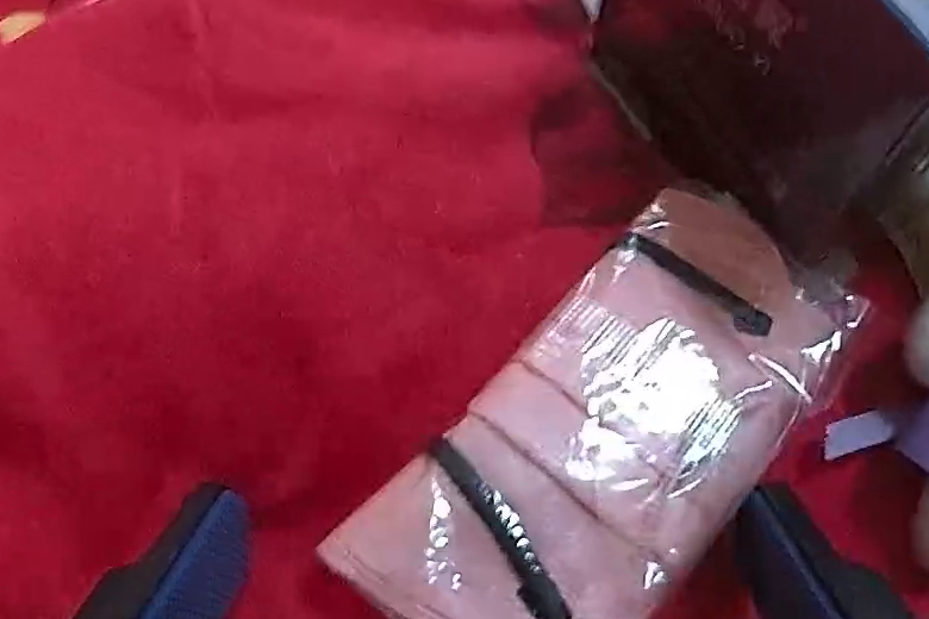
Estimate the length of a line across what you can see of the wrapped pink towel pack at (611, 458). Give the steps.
Actual size ≈ 4.3 cm
Opposite edges: (511, 361), (705, 549)
Size in pixels = √((705 − 511)² + (549 − 361)²) = 270 px
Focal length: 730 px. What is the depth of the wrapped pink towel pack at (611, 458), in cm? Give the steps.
Distance from the camera = focal length × actual size / size in pixels = 730 × 4.3 / 270 = 11.6 cm
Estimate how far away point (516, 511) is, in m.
0.10
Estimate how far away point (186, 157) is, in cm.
12.3
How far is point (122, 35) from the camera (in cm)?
13.3
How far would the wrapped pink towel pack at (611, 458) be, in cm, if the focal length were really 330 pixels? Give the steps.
Distance from the camera = focal length × actual size / size in pixels = 330 × 4.3 / 270 = 5.3 cm
